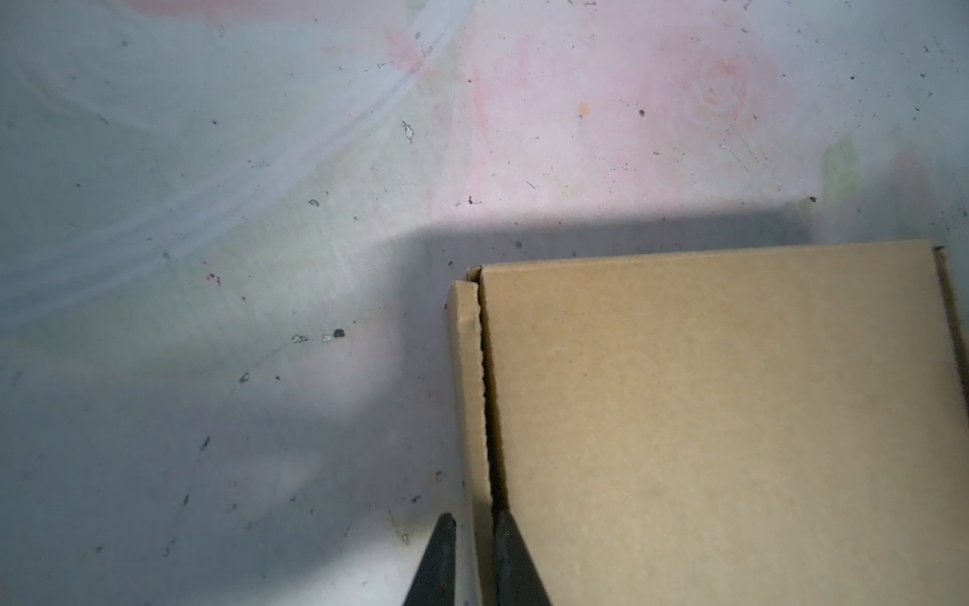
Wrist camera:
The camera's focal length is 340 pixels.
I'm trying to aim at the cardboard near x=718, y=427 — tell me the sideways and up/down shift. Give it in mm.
The offset is 86 millimeters to the right and 8 millimeters up.
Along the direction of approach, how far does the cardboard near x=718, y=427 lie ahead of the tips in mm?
28 millimeters forward.
